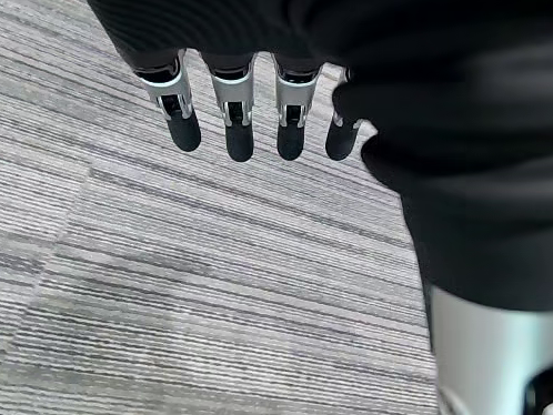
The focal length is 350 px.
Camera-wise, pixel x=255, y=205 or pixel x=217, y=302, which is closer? pixel x=217, y=302
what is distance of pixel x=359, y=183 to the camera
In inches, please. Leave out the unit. 17.5
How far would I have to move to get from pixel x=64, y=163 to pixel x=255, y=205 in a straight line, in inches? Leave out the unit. 7.0
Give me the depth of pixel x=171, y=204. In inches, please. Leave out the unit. 12.5
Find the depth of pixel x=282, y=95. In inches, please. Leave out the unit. 6.2
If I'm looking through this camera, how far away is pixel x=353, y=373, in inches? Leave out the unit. 12.8
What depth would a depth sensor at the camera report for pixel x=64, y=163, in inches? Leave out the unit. 11.5
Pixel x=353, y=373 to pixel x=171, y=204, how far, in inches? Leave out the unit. 9.2
